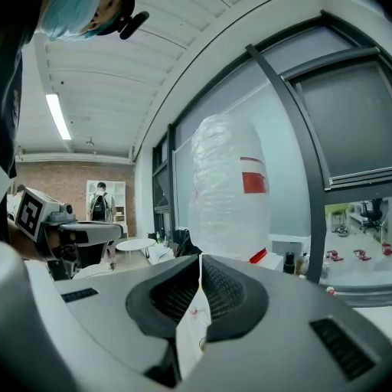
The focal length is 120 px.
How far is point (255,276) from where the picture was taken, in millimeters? Looks like 59 mm.
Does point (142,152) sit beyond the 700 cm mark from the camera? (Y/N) N
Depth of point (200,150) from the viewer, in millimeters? Its depth is about 374 mm.
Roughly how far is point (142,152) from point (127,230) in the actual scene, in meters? Just about 2.331 m.
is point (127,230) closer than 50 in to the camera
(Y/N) N
